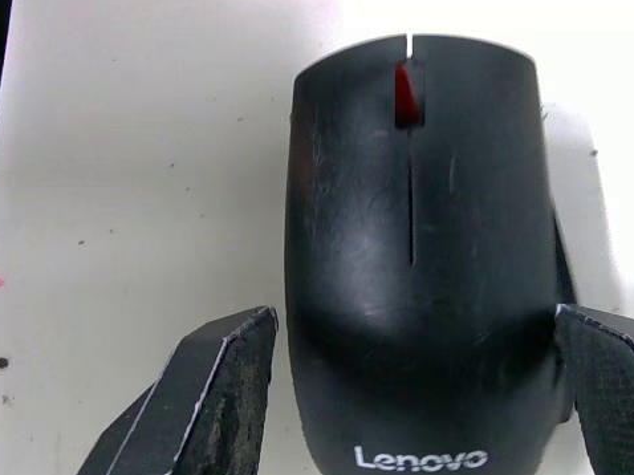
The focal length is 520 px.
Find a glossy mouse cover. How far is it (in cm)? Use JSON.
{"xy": [422, 293], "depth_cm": 9.8}
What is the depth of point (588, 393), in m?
0.094
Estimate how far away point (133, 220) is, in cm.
14.2
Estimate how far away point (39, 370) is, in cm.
13.7
